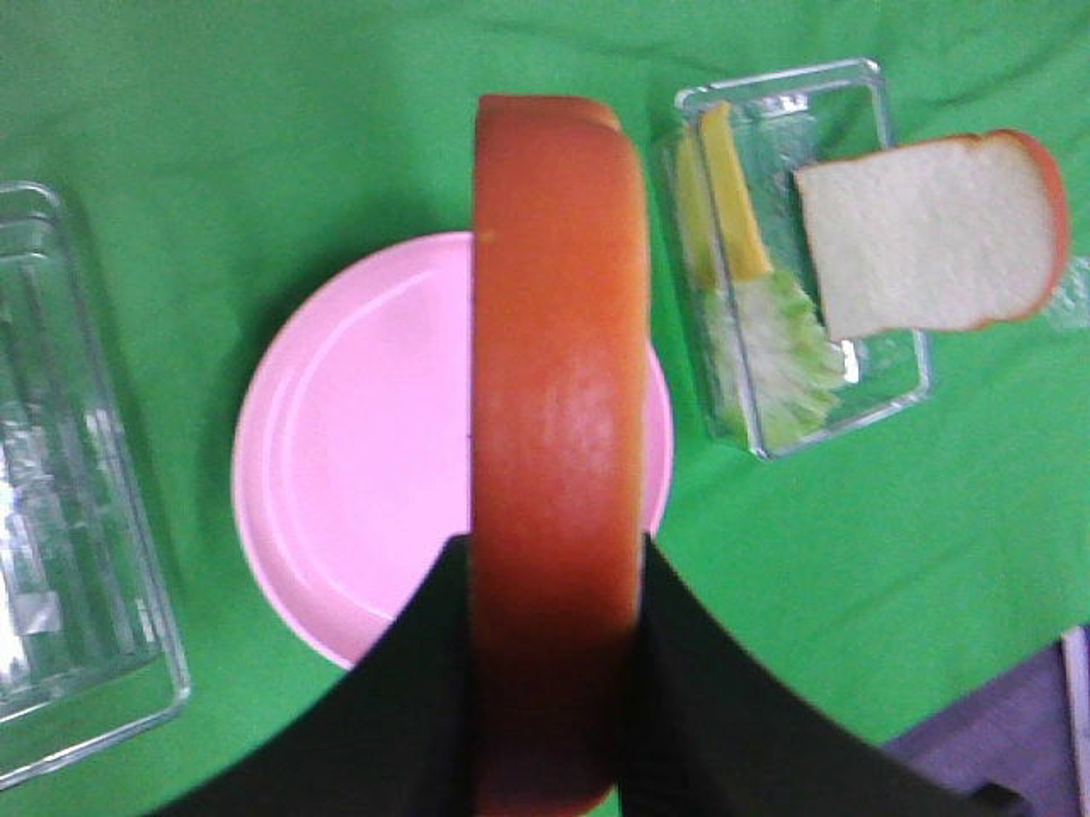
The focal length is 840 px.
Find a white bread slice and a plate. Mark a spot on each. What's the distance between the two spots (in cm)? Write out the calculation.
White bread slice: at (940, 234), depth ~ 43.7 cm
Plate: at (349, 472), depth ~ 37.5 cm
Difference in the image plane ~ 31.4 cm
Depth difference = 43.7 - 37.5 = 6.2 cm
Total distance = sqrt(difference in the image plane**2 + depth difference**2) = sqrt(31.4**2 + 6.2**2) = 32.0 cm
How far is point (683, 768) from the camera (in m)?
0.07
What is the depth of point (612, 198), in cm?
8.6
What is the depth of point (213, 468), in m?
0.36
